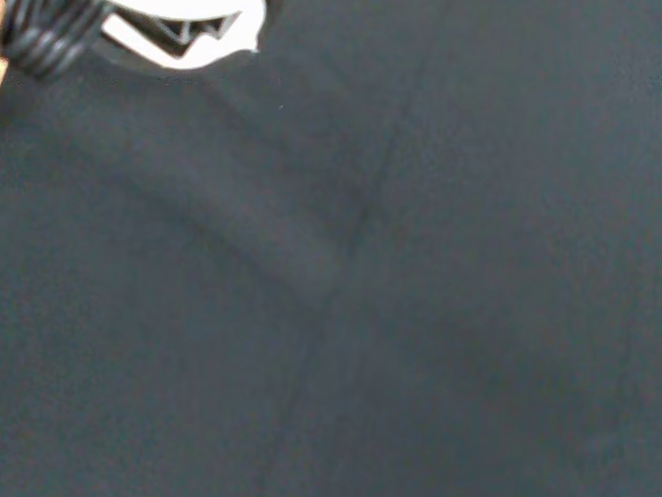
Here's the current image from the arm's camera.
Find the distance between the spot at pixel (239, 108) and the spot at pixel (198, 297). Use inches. I get 3.8 in.
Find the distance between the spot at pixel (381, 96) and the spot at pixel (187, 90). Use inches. I get 4.7 in.
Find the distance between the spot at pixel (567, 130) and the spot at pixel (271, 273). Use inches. I get 10.3 in.
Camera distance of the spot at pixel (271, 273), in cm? Estimated at 33.3 cm.
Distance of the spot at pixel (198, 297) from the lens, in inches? Looks like 12.2 in.
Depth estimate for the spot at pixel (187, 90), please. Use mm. I'd say 327 mm.
